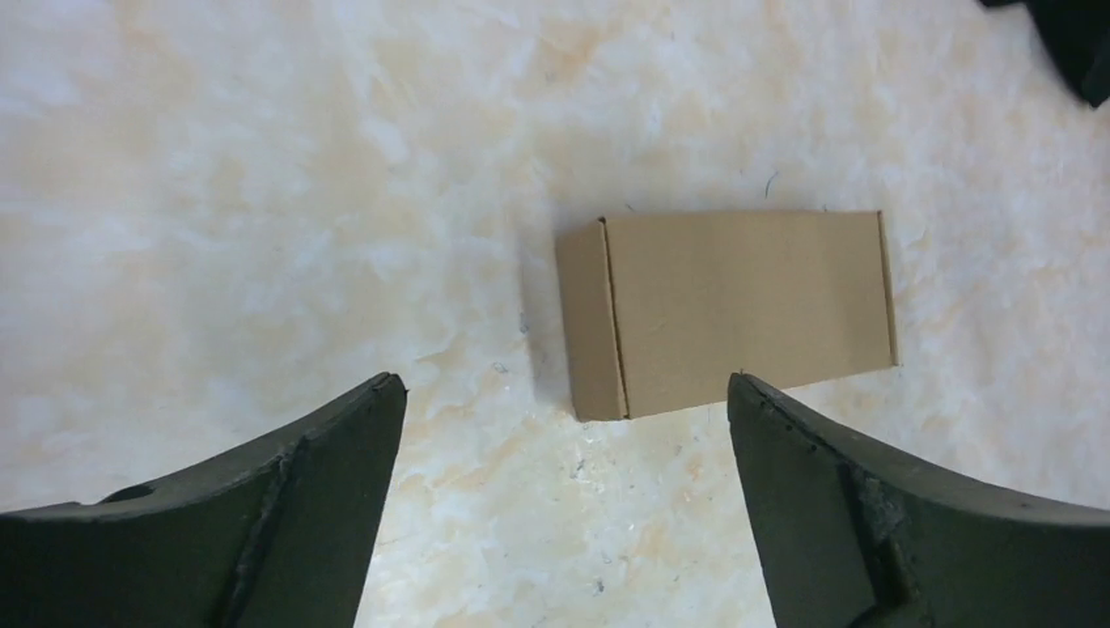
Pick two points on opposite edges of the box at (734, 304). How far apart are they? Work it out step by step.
True size: about 18.1 cm
Endpoints: (565, 324), (889, 286)
Size in pixels = sqrt((889 - 565)^2 + (324 - 286)^2) = 326 px
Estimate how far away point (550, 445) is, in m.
0.288
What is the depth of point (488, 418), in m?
0.277
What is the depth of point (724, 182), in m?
0.334
